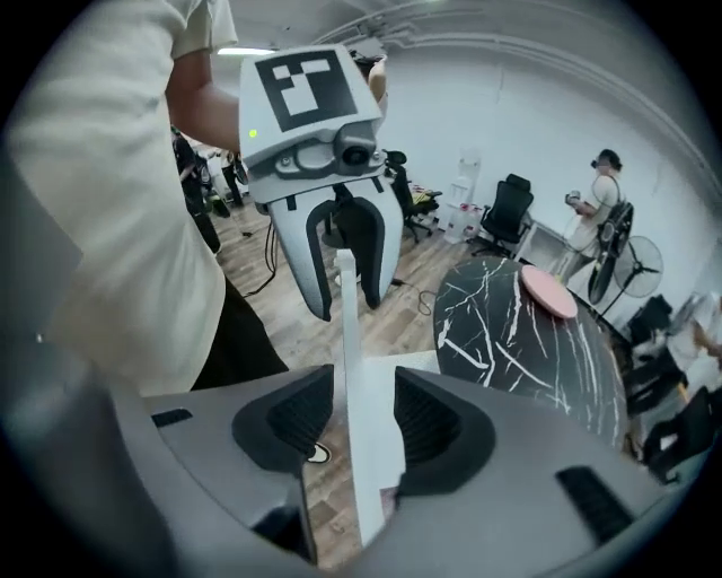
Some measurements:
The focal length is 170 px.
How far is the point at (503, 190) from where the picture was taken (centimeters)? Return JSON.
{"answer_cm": 165}
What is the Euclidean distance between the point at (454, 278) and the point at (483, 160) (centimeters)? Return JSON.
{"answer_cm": 253}
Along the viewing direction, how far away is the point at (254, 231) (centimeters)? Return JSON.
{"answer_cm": 206}
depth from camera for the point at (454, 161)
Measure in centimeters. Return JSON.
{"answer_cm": 199}
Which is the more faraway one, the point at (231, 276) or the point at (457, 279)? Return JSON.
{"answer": "point at (231, 276)"}
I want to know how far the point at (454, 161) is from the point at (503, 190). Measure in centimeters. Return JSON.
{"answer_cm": 83}
